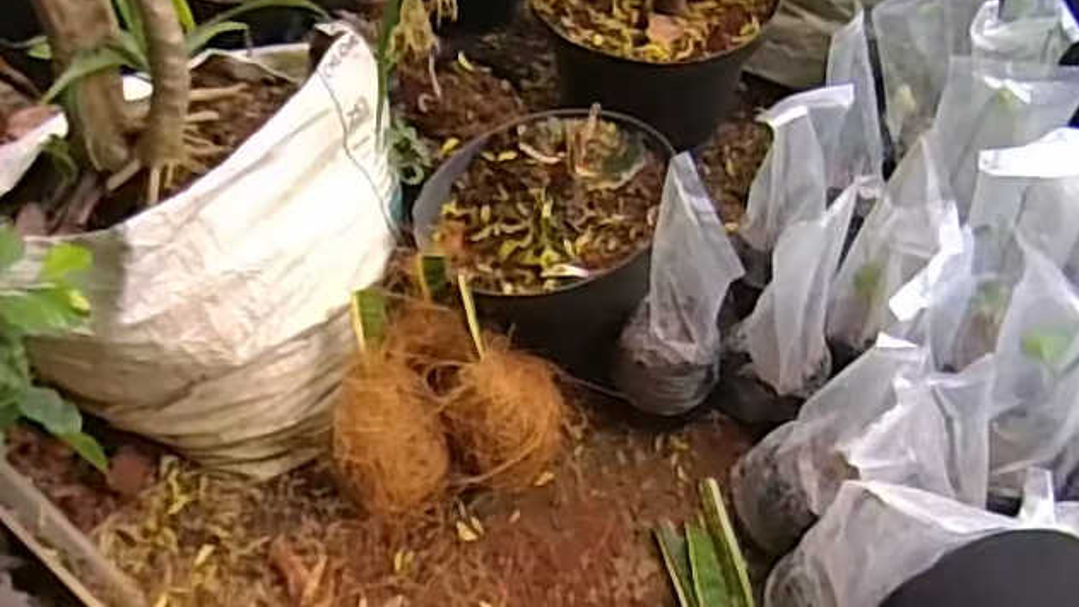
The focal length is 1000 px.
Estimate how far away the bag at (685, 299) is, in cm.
81.4
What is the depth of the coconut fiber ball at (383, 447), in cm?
82.8
